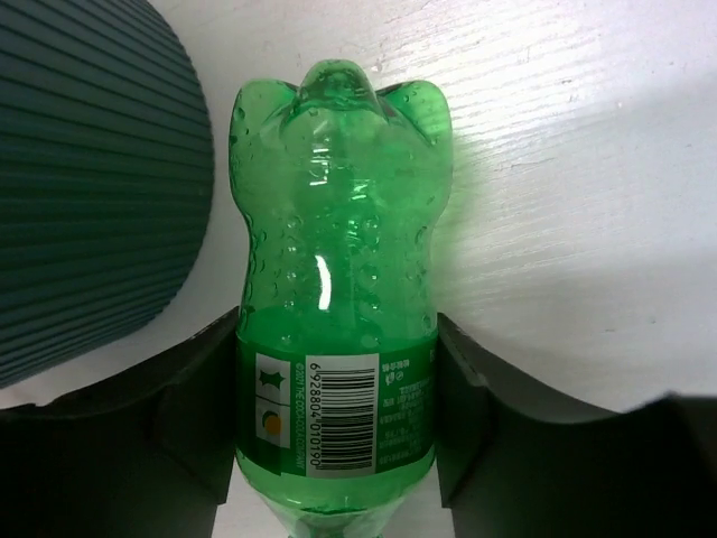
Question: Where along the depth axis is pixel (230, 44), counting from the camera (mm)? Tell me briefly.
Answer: Close to 163 millimetres.

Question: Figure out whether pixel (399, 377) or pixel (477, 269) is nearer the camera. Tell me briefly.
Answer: Pixel (399, 377), by the look of it.

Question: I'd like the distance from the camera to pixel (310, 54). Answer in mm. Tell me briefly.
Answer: Approximately 154 millimetres.

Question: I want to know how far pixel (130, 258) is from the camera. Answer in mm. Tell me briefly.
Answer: I'd say 140 millimetres.

